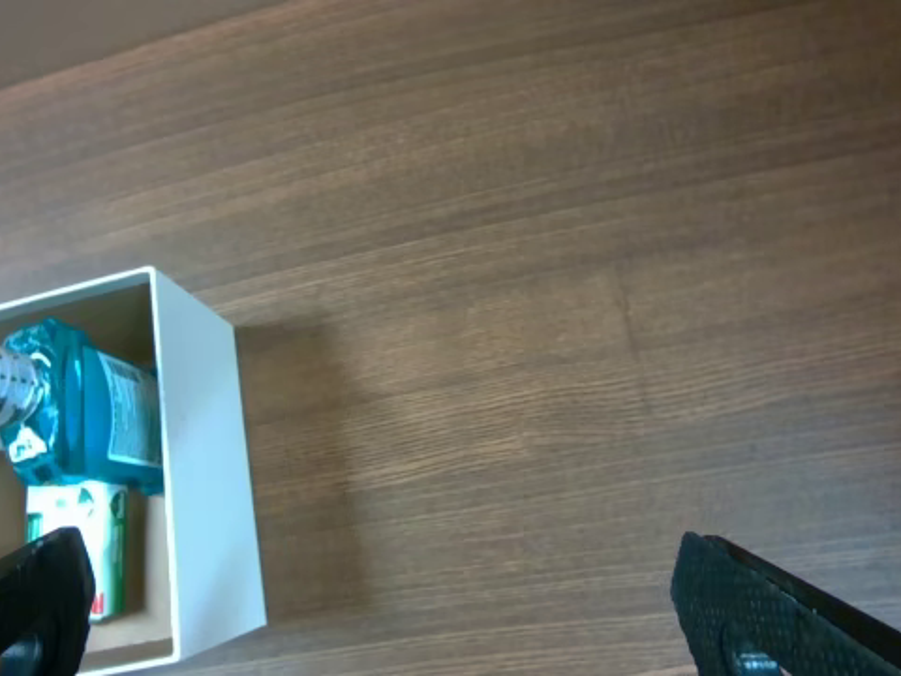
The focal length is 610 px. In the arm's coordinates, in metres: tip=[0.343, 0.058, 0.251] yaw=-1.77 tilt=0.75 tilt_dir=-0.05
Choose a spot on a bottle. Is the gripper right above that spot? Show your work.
Bottle: at (62, 397)
Where the gripper would land: (465, 539)
Error right in the picture ~ -0.167 m
Error up in the picture ~ 0.059 m
Picture right, in the arm's axes = (cos(yaw), sin(yaw)) = (cos(-1.77), sin(-1.77)) = (-0.198, -0.980)
Picture up, in the arm's axes = (-sin(yaw), cos(yaw)) = (0.980, -0.198)
Move = error right * picture right + error up * picture up = -0.167 * (-0.198, -0.980) + 0.059 * (0.980, -0.198) = (0.091, 0.152) m
Goal = tip + move = (0.343, 0.058) + (0.091, 0.152) = (0.434, 0.210) m
Distance to move = sqrt(0.091**2 + 0.152**2) = 0.177 m
Lined up (within 0.02 m)? 0.177 >= 0.02, so no
